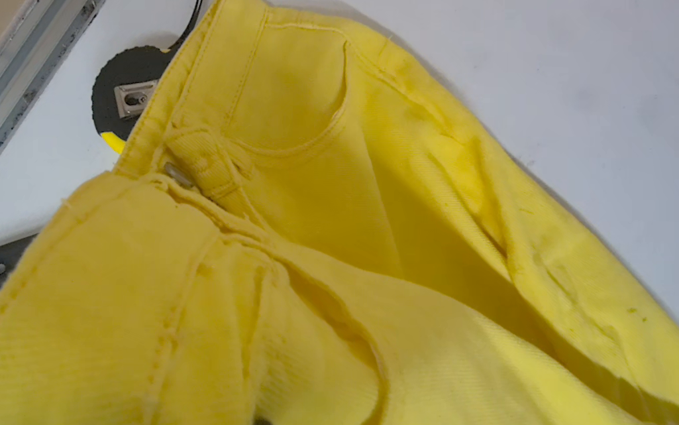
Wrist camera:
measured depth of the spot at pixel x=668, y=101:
36.7 centimetres
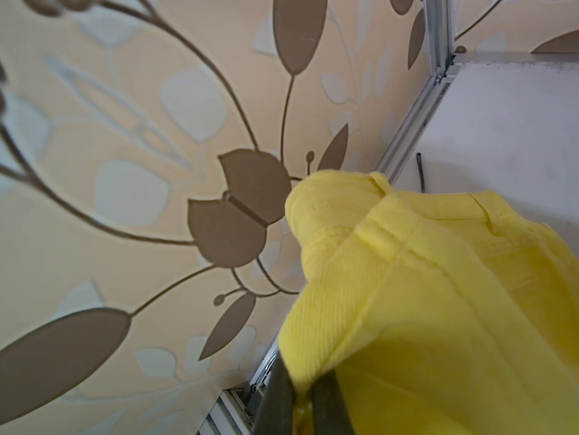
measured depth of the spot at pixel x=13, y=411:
25.0 centimetres
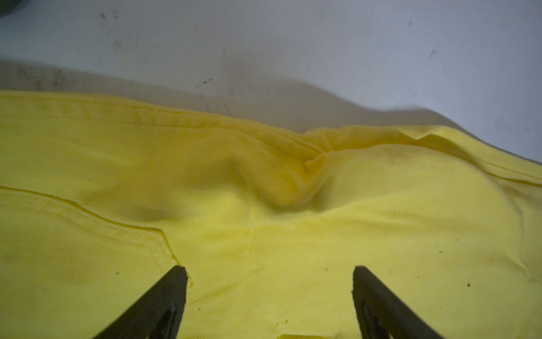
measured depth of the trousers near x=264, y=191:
11.0 centimetres
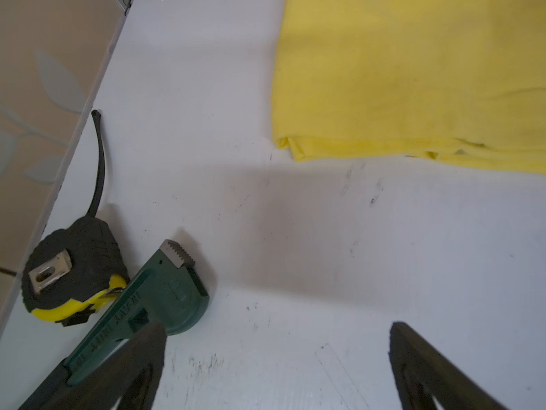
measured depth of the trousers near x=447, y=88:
17.0 centimetres
